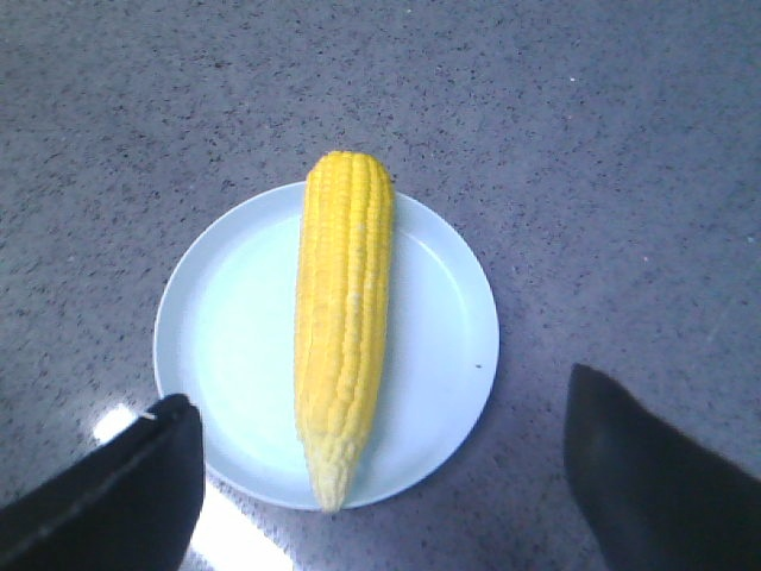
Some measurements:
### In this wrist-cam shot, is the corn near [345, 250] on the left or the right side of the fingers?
left

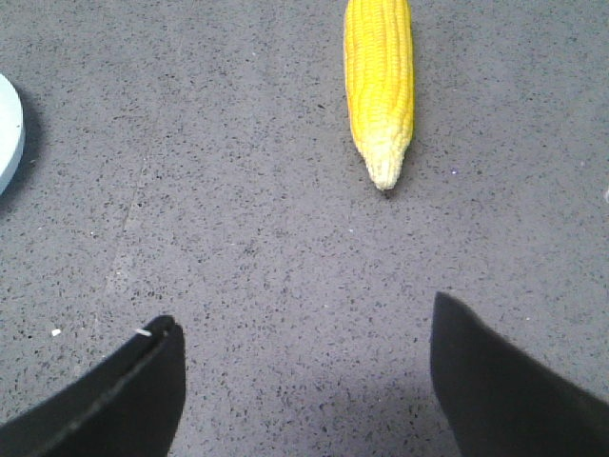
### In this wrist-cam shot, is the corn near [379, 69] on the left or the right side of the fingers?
right

